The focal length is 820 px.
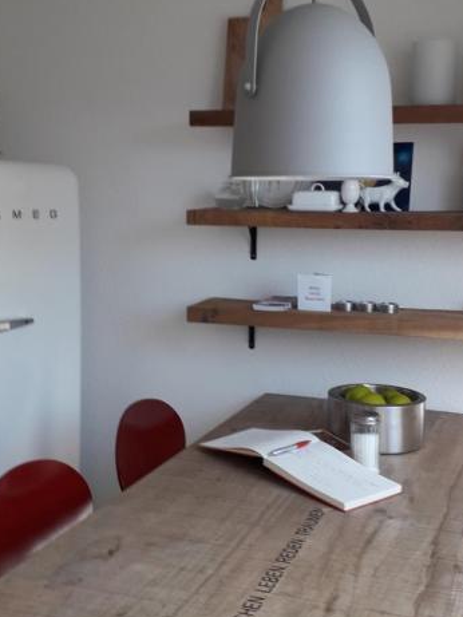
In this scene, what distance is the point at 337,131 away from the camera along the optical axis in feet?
4.01

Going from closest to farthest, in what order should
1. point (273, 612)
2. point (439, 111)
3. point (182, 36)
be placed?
point (273, 612)
point (439, 111)
point (182, 36)

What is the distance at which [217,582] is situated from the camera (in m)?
1.48

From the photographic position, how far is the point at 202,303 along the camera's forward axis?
2.88 m

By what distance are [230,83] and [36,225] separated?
82 centimetres

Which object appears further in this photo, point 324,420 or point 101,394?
point 101,394

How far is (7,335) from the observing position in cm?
265

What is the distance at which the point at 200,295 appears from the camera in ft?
9.87

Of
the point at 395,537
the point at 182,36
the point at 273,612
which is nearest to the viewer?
the point at 273,612

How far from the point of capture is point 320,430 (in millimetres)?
2347

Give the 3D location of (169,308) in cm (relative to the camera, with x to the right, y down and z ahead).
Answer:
(-23, 0, 306)

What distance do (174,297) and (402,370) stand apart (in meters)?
0.88

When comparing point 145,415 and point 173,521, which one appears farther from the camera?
point 145,415

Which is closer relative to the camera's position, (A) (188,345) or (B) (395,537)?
(B) (395,537)

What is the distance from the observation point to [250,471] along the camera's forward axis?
2.05m

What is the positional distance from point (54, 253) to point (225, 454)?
108 centimetres

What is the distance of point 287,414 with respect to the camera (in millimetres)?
2581

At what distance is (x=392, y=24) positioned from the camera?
104 inches

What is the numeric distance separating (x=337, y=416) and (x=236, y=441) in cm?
29

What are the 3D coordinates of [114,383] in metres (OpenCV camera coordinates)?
(-0.45, 0.29, 3.19)

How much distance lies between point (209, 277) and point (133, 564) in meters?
1.55

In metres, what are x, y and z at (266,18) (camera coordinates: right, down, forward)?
(0.12, -0.98, 2.73)

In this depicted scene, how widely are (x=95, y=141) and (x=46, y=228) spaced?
1.54ft
